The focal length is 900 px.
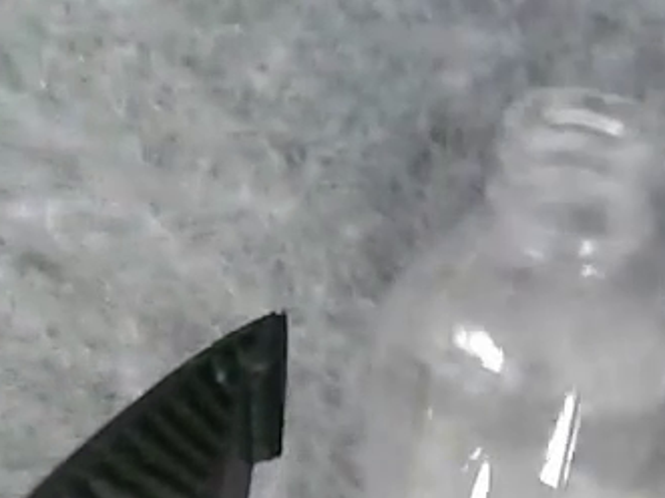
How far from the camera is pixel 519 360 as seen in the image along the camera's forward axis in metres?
0.120

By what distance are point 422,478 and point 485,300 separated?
0.031 m

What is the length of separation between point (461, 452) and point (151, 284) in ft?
0.170

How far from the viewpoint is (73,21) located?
120 mm

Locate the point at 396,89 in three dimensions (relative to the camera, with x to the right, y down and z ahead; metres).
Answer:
(0.009, -0.021, 0.119)

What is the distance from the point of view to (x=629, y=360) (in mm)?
119

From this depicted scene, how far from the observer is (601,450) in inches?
4.89

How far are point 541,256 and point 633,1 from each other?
3.4 centimetres

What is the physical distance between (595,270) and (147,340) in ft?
0.227

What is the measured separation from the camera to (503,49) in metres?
0.115

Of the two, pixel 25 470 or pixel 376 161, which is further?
pixel 25 470

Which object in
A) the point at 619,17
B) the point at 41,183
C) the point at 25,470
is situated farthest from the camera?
the point at 25,470

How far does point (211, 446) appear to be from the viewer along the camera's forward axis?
0.351 feet

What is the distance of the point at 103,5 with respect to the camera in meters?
0.119

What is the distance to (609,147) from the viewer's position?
11.8 centimetres

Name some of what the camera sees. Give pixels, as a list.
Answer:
- clear open-necked bottle [561,404]

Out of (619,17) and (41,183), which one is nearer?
(619,17)

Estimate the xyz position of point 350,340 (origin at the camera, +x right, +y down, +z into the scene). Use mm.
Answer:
(3, 14, 138)
